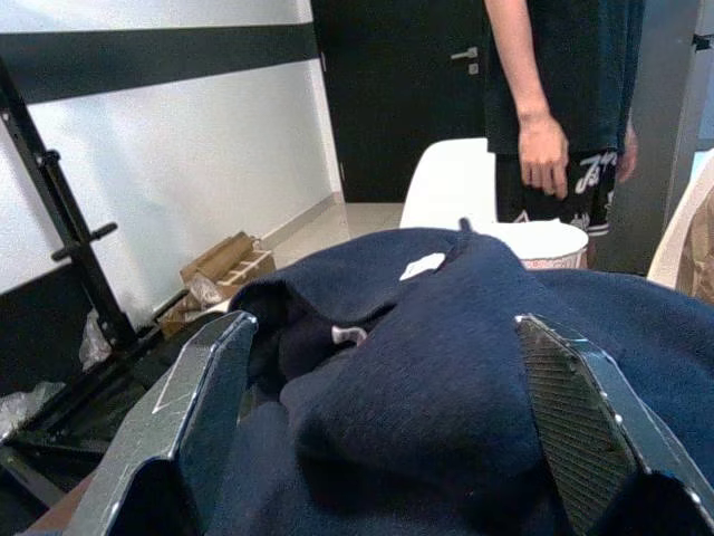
**Question:** Point (528,413) is how far from the camera?
A) 19.8 cm B) 4.7 cm C) 9.6 cm
**Answer:** C

**Question:** please estimate depth for point (650,423)
A) 1.6 cm B) 7.1 cm C) 3.3 cm
**Answer:** B

**Question:** how far away is point (546,112) from the camera in this shot
A) 83.3 cm B) 47.1 cm C) 26.6 cm
**Answer:** A

**Question:** I want to know how far point (625,415) is from the camera.
A) 7.3 cm B) 3.5 cm
**Answer:** A

